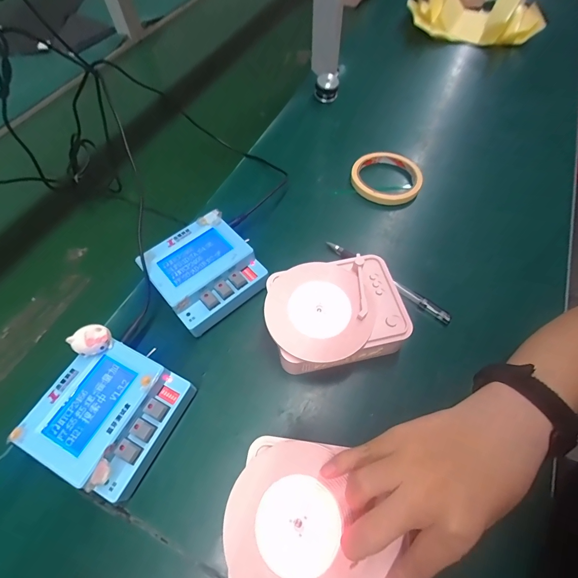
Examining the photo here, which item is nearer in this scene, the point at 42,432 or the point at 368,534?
the point at 368,534

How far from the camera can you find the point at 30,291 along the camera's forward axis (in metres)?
0.414

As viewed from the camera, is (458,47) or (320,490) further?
(458,47)

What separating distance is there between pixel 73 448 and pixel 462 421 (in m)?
0.290

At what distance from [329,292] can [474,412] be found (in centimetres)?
14.9

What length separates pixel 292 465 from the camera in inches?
9.33

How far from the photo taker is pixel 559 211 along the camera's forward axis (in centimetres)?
72.3

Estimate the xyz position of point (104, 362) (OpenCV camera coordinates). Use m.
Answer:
(-0.162, 0.064, 0.278)

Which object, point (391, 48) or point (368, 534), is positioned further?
point (391, 48)

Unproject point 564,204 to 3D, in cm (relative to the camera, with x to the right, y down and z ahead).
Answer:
(61.8, -19.1, 71.0)

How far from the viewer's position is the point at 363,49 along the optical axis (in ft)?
2.835

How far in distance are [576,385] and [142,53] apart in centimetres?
90.6

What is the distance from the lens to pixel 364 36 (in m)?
0.829

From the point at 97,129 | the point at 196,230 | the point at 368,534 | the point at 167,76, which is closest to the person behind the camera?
the point at 368,534

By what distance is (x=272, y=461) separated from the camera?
9.39 inches

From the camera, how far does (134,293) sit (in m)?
0.356

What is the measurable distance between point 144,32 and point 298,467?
866 mm

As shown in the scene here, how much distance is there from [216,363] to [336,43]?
1.769ft

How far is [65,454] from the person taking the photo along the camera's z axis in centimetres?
24.2

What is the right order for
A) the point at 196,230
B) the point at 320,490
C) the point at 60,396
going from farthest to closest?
1. the point at 196,230
2. the point at 60,396
3. the point at 320,490

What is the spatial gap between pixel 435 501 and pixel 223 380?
0.203 m

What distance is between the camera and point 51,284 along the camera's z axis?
1.251 ft

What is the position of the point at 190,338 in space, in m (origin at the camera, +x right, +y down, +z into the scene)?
(-0.103, 0.052, 0.331)
